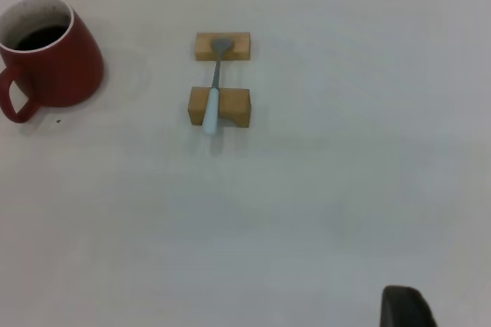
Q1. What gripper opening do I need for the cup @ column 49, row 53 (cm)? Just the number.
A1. 8.9

